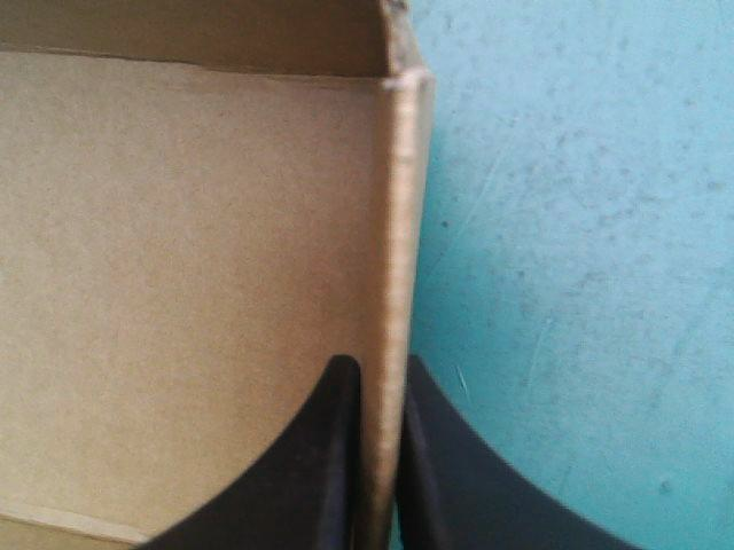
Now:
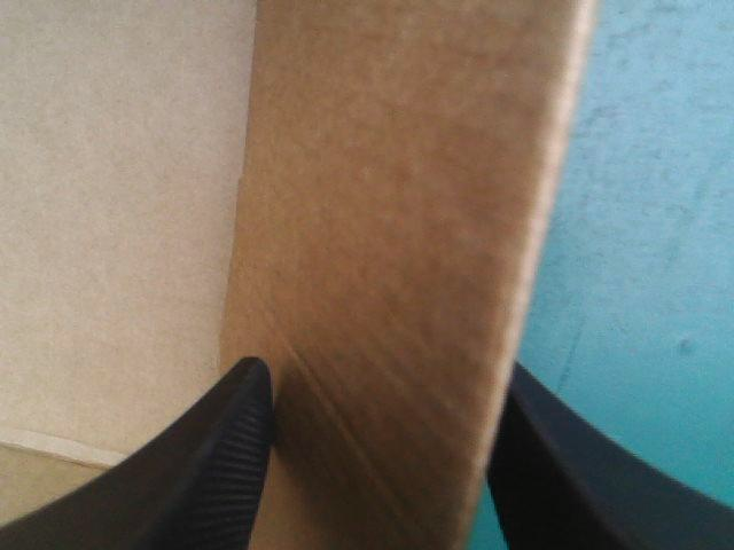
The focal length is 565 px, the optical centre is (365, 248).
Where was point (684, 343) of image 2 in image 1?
[664, 483]
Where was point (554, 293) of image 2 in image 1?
[549, 429]
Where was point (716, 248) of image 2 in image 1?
[692, 400]
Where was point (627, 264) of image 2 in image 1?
[614, 407]
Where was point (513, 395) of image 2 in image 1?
on the gripper
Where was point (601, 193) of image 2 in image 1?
[591, 343]
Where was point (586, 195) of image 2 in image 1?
[578, 344]
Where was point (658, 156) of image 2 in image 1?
[641, 316]
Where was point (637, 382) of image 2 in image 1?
[622, 517]
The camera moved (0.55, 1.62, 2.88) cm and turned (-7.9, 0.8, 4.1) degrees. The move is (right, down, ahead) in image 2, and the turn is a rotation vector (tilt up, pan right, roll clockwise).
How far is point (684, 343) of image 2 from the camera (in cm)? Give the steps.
Same point in image 1: (664, 483)
Lens distortion: small
With the camera's turn undone = (664, 483) rotated by (7.9, -0.8, -4.1) degrees = (654, 375)
Shift in y = 375 - 343 = 32 px
Pixels from centre = 375 - 248 = 127 px
Depth = (focal length · move down - pixels from centre · move ahead) / shift = (565 · 1.62 - 127 · 2.88) / 32 = (915.3 - 365.76) / 32 = 549.54 / 32 = 17.2 cm
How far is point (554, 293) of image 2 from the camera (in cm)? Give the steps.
Same point in image 1: (549, 429)
Lens distortion: small
With the camera's turn undone = (549, 429) rotated by (7.9, -0.8, -4.1) degrees = (544, 333)
Shift in y = 333 - 293 = 40 px
Pixels from centre = 333 - 248 = 85 px
Depth = (focal length · move down - pixels from centre · move ahead) / shift = (565 · 1.62 - 85 · 2.88) / 40 = (915.3 - 244.8) / 40 = 670.5 / 40 = 16.8 cm
